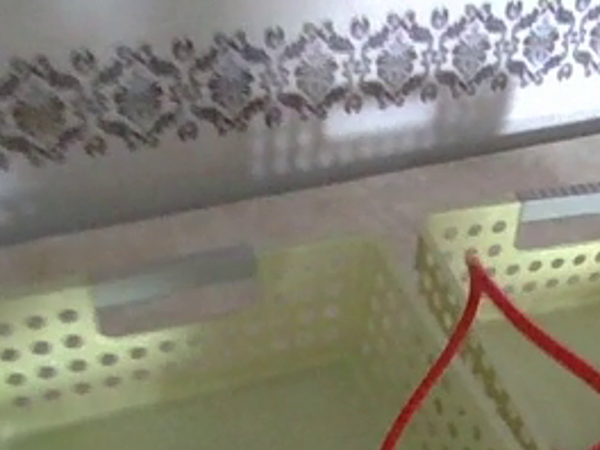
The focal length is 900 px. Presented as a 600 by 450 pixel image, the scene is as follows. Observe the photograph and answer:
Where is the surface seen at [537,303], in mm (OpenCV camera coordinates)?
(143, 47, 530)

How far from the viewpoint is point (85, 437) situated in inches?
17.49

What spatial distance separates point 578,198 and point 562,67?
0.746 ft

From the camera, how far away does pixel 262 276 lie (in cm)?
44.6

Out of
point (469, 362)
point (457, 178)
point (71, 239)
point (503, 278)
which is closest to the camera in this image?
point (469, 362)

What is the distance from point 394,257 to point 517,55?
0.289 meters

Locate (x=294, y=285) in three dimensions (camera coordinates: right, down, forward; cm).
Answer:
(-0.2, 3.1, 45.5)

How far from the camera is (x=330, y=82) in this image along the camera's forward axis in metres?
0.620

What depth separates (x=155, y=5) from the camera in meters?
0.545

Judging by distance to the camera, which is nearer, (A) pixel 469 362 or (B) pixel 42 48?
(A) pixel 469 362

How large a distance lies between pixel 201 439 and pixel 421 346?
123 millimetres

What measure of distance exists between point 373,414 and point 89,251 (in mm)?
213

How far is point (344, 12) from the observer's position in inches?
23.41

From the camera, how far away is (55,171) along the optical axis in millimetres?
580

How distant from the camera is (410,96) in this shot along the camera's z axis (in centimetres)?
65.1

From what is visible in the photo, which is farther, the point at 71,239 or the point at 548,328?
the point at 71,239

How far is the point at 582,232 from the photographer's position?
0.507 metres

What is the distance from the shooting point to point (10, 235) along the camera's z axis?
0.592 metres

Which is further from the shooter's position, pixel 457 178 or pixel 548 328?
pixel 457 178

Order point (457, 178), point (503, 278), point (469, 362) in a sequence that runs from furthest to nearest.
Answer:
point (457, 178) > point (503, 278) > point (469, 362)

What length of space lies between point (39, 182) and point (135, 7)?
0.126 meters

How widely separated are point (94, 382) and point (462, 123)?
364 mm

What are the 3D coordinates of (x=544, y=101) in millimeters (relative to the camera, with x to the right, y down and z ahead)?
(191, -96, 705)
